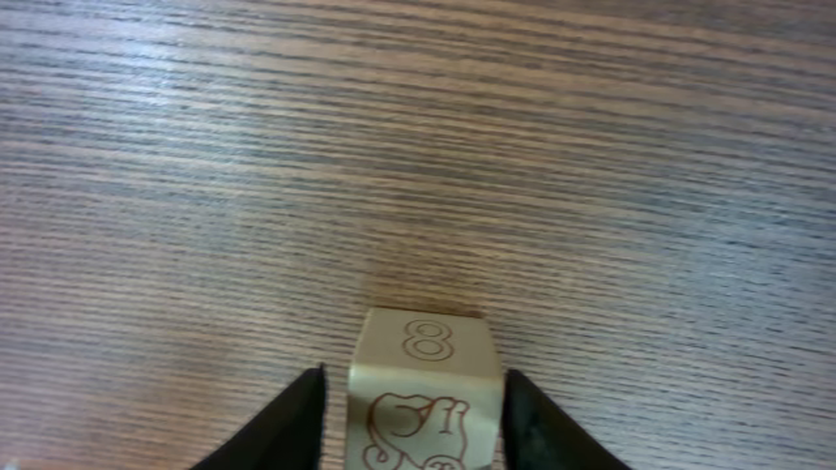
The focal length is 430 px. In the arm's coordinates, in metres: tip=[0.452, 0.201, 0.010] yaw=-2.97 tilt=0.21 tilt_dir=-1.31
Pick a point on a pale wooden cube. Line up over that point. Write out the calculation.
Pale wooden cube: at (425, 377)
Where the gripper would land: (412, 389)
Gap right in the image ≈ 0.003 m
Gap up in the image ≈ 0.012 m
Image right, in the arm's axes = (cos(yaw), sin(yaw)) = (cos(-2.97), sin(-2.97)) = (-0.985, -0.171)
Image up, in the arm's axes = (-sin(yaw), cos(yaw)) = (0.171, -0.985)
Move = gap right × image right + gap up × image up = 0.003 × (-0.985, -0.171) + 0.012 × (0.171, -0.985) = (-0.001, -0.012) m
New position = tip + move = (0.452, 0.201) + (-0.001, -0.012) = (0.451, 0.189) m
Length of the move = √((-0.001)² + (-0.012)²) = 0.012 m
Already lined up (within 0.02 m)? 0.012 < 0.02, so yes
